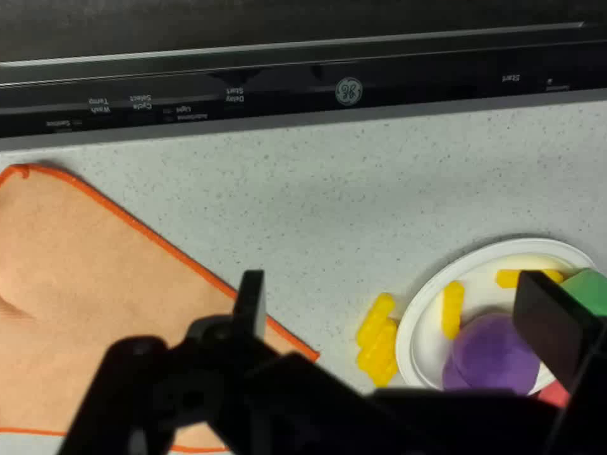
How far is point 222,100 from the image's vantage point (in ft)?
1.135

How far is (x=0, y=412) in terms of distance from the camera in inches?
15.46

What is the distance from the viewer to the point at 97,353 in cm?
37.1

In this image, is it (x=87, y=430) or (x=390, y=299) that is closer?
(x=87, y=430)

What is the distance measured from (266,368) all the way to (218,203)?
9.26 inches

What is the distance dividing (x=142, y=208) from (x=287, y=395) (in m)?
0.254

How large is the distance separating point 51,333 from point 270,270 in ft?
0.579

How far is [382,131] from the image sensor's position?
0.309 m

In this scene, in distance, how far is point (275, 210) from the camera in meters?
0.328

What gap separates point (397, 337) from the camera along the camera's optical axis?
38.5 cm

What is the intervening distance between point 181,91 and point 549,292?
284 millimetres

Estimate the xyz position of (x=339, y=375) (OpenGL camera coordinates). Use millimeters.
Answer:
(33, -135, -421)

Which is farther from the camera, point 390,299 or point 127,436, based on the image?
point 390,299

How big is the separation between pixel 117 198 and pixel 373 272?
19.7 centimetres

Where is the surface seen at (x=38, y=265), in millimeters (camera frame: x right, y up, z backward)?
(-187, -27, -324)

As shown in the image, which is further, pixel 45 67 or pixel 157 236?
pixel 45 67

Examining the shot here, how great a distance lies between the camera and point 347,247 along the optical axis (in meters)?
0.352

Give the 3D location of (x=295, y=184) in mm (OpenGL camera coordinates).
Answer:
(-6, 30, -320)

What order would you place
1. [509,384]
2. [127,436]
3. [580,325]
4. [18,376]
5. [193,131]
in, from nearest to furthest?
[127,436], [580,325], [193,131], [509,384], [18,376]

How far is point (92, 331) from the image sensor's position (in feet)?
1.175

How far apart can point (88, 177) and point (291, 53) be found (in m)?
0.172

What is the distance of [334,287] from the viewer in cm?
37.0

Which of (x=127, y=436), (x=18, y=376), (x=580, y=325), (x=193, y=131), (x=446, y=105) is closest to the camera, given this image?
(x=127, y=436)
